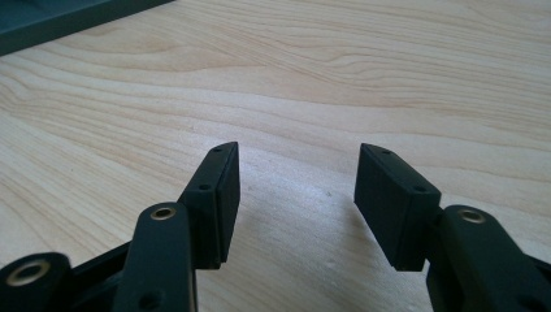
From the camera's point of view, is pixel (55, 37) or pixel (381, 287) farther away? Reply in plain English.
Between pixel (381, 287) and pixel (55, 37), the object deeper in the scene is pixel (55, 37).
